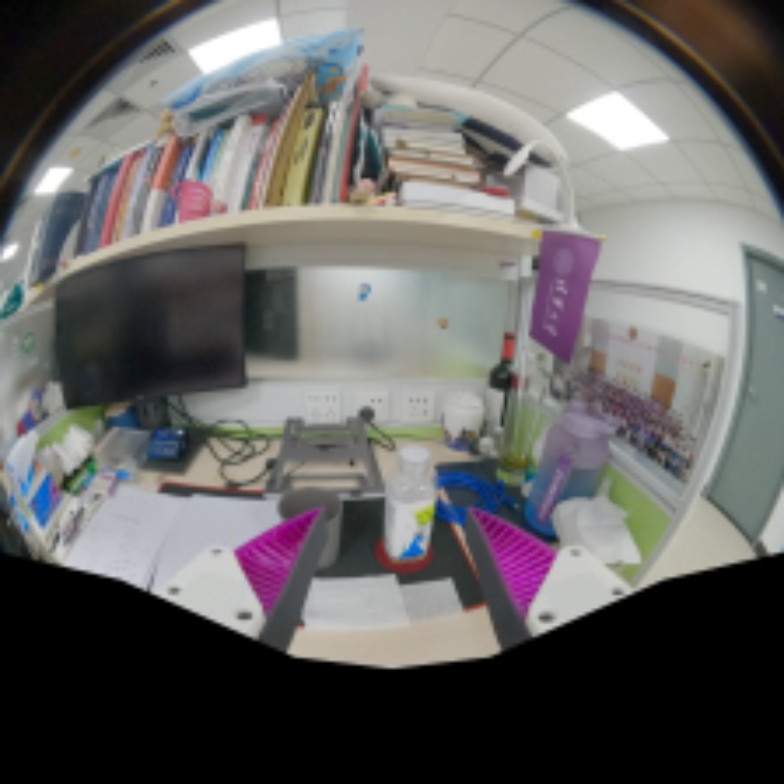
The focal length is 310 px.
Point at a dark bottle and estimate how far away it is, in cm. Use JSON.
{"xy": [505, 379], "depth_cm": 68.9}
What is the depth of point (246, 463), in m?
0.617
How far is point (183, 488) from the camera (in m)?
0.488
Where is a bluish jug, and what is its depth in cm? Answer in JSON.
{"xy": [579, 449], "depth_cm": 37.9}
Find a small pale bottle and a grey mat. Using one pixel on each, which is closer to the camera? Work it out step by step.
Small pale bottle: pixel (411, 512), depth ≈ 35.8 cm
Grey mat: pixel (372, 603), depth ≈ 32.1 cm
Comparison: 32.1 < 35.8
Closer: grey mat
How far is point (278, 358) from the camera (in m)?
0.701
